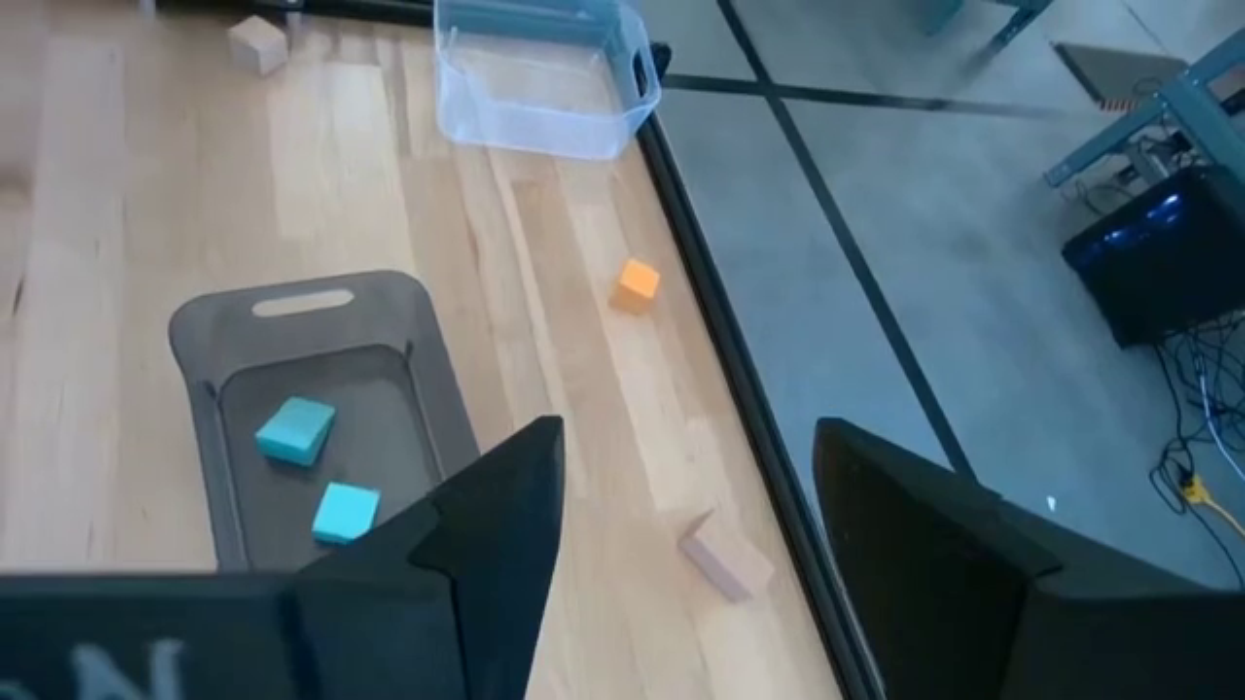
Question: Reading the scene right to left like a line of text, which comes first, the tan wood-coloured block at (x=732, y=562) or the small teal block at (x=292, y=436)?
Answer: the tan wood-coloured block

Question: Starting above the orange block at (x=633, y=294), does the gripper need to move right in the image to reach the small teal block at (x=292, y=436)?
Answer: no

